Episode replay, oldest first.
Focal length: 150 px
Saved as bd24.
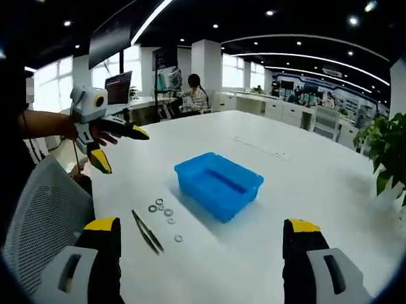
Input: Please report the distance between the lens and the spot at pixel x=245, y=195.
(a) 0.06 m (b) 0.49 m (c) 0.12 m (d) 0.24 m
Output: (d)
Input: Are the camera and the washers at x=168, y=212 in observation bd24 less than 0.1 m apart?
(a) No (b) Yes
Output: (a)
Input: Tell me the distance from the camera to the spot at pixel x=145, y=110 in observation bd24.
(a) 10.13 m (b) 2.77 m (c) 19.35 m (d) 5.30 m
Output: (b)
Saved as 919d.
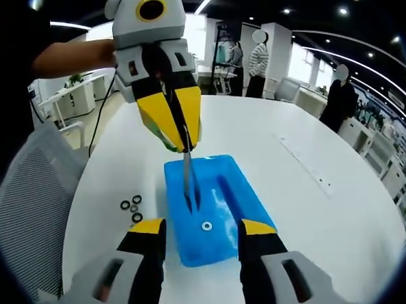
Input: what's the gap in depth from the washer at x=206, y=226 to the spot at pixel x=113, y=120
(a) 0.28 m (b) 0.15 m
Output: (a)
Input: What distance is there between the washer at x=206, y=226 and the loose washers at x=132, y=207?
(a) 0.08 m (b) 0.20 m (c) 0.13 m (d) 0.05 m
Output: (c)
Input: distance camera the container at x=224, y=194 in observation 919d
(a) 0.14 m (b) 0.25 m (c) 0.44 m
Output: (b)
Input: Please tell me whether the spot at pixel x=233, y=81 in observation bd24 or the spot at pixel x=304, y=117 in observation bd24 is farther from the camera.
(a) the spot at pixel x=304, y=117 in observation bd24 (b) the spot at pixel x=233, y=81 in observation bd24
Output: (b)
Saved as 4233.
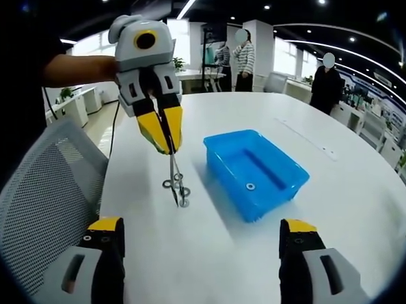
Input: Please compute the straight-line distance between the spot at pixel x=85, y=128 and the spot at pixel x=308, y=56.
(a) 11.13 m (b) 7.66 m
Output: (b)
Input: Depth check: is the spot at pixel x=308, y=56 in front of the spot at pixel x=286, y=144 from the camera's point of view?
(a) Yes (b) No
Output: (b)
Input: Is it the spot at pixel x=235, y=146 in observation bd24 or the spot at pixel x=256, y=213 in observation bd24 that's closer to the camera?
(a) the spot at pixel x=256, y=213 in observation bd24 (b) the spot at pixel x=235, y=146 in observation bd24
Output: (a)
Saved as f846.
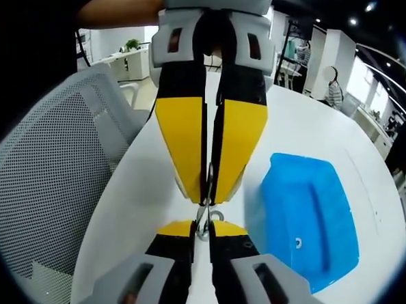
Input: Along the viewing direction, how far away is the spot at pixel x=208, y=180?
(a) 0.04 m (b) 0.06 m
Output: (b)
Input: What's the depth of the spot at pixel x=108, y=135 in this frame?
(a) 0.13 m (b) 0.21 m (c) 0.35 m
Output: (b)
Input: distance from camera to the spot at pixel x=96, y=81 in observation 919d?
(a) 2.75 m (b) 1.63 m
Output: (a)
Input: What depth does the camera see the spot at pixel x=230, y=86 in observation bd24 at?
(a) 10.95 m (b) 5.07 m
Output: (b)
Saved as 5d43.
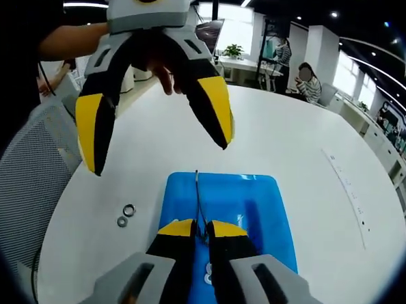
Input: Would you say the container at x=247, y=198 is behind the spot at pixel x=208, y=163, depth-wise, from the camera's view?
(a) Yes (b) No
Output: (b)
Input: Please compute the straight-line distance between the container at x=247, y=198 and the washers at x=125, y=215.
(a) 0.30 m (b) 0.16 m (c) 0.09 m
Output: (b)
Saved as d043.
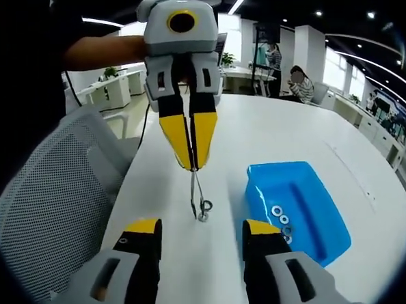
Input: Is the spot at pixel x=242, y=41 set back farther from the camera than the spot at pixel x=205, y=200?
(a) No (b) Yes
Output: (b)
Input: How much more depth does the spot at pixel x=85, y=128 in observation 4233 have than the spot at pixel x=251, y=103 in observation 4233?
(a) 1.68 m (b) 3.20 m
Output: (a)
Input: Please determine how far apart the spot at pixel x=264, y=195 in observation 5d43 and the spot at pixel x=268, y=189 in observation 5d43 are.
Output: 0.01 m.
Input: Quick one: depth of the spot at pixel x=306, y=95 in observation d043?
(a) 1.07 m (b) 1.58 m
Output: (b)
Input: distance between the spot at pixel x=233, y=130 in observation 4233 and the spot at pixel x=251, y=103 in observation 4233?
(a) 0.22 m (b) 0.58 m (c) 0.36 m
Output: (c)
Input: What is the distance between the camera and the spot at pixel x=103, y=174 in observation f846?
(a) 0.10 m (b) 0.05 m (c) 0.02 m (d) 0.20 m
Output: (d)
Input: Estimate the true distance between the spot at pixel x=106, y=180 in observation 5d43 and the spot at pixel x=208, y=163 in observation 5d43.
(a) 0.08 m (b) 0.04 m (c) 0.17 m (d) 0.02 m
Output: (c)
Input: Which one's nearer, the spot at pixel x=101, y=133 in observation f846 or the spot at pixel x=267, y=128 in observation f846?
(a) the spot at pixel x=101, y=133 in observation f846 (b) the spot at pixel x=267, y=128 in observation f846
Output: (a)
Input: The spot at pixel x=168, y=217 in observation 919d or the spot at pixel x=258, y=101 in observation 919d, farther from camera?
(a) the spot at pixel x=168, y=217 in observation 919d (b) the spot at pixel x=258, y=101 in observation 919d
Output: (b)
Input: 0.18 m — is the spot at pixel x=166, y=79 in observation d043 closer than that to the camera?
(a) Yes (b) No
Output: (a)
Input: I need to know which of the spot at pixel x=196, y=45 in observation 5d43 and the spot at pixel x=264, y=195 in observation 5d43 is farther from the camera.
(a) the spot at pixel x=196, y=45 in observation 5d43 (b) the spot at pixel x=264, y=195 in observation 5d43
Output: (b)
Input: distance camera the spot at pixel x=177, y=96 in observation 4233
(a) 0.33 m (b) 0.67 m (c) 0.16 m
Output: (c)
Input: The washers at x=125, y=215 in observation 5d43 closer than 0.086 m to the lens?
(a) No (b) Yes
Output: (a)
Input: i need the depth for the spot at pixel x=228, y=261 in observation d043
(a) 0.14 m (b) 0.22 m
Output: (a)
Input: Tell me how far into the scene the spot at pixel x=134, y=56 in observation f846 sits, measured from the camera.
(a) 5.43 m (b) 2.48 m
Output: (b)
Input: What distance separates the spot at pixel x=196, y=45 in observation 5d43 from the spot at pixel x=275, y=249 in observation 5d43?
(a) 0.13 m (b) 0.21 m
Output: (b)
